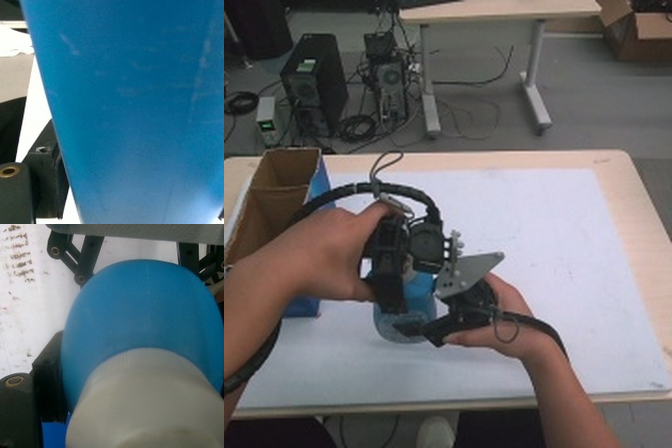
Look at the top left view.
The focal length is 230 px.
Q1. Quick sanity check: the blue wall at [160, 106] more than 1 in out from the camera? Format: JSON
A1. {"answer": true}

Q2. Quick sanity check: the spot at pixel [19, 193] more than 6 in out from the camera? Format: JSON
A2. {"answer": false}

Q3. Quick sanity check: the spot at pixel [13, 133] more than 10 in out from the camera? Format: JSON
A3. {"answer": true}

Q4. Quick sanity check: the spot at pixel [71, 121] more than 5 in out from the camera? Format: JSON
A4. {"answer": false}

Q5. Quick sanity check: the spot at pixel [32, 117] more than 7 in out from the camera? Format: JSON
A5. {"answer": true}

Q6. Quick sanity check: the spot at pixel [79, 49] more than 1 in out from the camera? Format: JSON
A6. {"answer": true}

